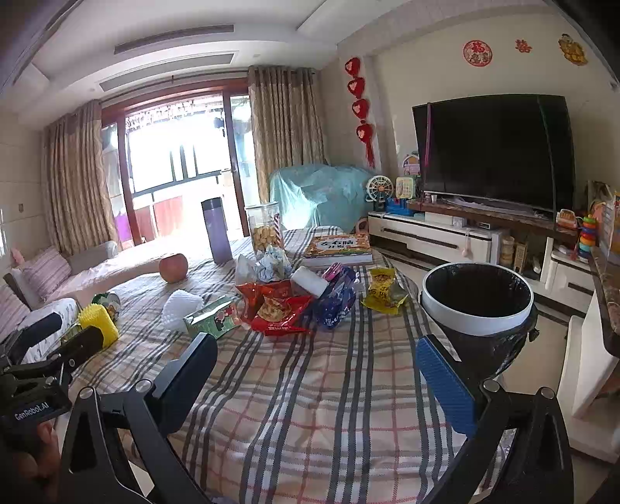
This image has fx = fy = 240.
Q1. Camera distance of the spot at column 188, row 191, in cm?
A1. About 345.2 centimetres from the camera.

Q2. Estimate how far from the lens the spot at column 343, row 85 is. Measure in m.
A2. About 2.173 metres from the camera.

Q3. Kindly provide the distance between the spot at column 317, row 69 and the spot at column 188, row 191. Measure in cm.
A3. 276.6 centimetres or so.

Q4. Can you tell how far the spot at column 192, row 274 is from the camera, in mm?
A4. Estimated at 625 millimetres.

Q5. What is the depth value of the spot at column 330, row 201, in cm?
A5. Close to 197.8 centimetres.

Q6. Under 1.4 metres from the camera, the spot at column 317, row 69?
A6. no

